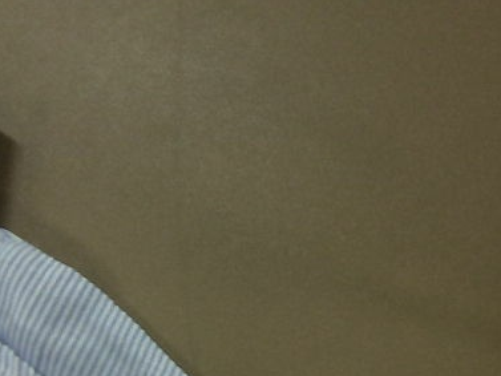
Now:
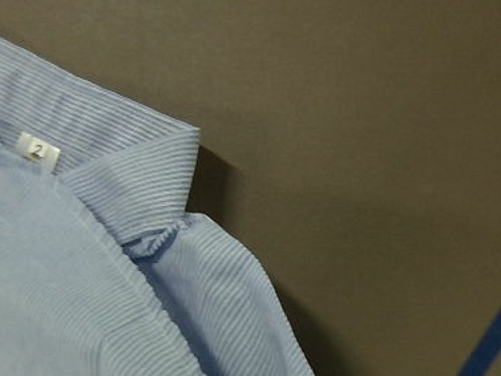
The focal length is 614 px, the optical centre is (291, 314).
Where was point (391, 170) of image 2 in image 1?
out of view
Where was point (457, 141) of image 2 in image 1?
out of view
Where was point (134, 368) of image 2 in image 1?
out of view
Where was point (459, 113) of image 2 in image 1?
out of view
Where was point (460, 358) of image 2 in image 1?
out of view
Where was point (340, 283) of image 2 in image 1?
out of view
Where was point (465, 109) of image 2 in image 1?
out of view
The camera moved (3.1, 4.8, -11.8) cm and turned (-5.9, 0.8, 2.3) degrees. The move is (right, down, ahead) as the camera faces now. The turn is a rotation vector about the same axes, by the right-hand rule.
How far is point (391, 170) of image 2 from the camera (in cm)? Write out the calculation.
Match in image 1: out of view, so can't triangulate
Depth: about 27.8 cm
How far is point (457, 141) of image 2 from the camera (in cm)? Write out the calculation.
Match in image 1: out of view, so can't triangulate
Depth: about 27.2 cm
